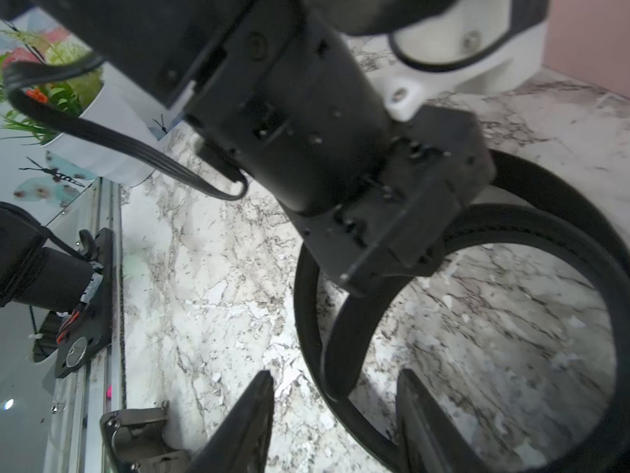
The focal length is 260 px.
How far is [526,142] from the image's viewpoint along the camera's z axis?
199mm

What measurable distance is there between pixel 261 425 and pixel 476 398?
130 mm

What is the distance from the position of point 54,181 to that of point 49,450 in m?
0.46

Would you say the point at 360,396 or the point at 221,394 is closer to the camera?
the point at 360,396

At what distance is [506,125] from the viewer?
21.4cm

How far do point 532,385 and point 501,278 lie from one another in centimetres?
5.8

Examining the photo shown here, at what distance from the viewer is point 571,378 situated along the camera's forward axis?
0.434 feet

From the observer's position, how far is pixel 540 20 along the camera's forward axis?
0.10m

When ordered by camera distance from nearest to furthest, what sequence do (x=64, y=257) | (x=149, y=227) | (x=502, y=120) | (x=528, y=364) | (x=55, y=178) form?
(x=528, y=364), (x=502, y=120), (x=64, y=257), (x=149, y=227), (x=55, y=178)

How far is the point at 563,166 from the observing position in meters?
0.18

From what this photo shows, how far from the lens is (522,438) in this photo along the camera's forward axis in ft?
0.43

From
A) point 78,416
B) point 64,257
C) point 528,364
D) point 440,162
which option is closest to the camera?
point 440,162

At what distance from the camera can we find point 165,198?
0.41m

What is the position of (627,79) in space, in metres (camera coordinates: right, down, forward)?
(0.220, -0.103, 0.174)

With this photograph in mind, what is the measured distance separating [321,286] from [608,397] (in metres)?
0.17

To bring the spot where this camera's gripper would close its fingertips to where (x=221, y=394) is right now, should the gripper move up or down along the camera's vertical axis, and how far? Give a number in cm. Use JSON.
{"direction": "down", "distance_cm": 7.0}

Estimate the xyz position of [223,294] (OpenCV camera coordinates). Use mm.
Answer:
(-91, 54, 270)

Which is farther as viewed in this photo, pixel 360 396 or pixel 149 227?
pixel 149 227

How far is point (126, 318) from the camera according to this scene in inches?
12.67

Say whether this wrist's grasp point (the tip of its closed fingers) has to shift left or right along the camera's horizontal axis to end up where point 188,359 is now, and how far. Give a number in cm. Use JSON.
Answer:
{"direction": "left", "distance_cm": 12.3}

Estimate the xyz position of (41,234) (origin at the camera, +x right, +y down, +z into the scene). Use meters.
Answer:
(-0.308, -0.002, 0.313)

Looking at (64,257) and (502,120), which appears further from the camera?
(64,257)

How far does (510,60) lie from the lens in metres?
0.11

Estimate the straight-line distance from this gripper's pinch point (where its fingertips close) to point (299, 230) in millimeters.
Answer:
54

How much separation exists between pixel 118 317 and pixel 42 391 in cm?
10.5

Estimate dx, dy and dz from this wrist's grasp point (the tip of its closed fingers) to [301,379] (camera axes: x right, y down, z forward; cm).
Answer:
(-1.4, 4.8, 10.1)
